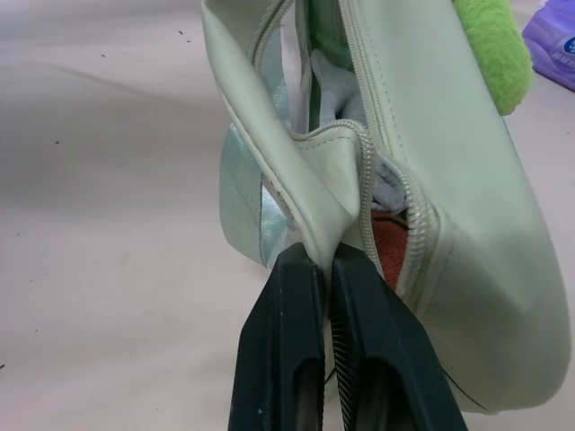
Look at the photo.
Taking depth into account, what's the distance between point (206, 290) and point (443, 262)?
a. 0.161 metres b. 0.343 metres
a
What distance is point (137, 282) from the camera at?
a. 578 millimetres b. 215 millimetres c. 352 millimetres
b
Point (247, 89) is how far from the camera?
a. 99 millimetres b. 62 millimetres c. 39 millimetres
a
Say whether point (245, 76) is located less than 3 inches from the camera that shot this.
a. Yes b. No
b
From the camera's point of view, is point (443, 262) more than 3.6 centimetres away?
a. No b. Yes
b
